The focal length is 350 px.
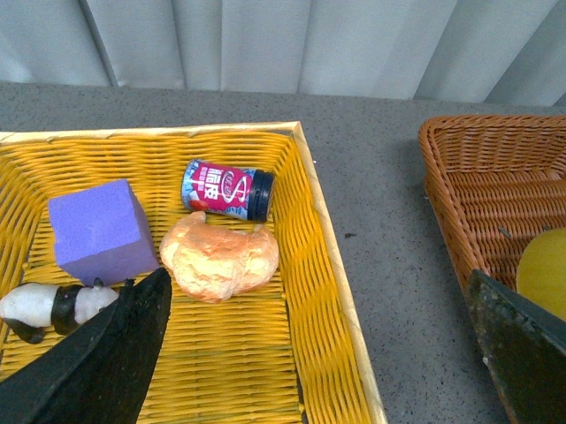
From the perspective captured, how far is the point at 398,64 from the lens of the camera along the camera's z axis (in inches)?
17.20

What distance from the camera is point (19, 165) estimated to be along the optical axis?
1.015ft

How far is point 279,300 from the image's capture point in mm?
302

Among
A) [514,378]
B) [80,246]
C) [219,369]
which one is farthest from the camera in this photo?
[219,369]

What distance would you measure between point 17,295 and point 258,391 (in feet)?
0.60

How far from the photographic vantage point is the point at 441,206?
12.63 inches

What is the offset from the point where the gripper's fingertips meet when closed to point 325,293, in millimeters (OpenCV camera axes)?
(21, 38, 160)

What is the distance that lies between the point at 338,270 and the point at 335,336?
1.79 inches

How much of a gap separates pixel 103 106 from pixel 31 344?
271mm

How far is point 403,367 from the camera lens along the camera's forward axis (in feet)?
0.95

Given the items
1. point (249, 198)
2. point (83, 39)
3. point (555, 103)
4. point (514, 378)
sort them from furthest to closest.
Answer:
point (555, 103) > point (83, 39) > point (249, 198) > point (514, 378)

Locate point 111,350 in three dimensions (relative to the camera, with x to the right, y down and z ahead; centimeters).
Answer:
(-3.4, 2.7, 7.0)

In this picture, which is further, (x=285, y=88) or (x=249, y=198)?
(x=285, y=88)

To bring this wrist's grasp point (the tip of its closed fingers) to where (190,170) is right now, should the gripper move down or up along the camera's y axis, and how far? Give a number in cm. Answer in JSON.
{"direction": "up", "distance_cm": 5.8}

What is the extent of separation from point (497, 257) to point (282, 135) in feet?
0.80

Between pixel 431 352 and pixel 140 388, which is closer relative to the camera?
pixel 140 388

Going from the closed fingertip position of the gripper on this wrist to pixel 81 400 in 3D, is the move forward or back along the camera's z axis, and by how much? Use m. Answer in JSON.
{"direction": "back", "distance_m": 0.039}

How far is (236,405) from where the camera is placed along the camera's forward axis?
25.7 cm

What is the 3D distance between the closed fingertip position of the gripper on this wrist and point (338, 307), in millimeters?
157

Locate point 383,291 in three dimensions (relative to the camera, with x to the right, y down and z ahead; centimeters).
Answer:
(9.3, 6.9, 32.5)

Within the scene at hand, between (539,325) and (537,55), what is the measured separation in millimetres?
532

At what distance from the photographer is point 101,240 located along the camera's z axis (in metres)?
0.25

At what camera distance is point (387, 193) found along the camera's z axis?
390mm

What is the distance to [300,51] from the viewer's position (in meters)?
0.41

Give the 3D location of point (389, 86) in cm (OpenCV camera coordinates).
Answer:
(14.2, -17.4, 46.6)

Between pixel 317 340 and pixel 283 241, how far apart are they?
9.5cm

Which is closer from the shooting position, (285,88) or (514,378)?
(514,378)
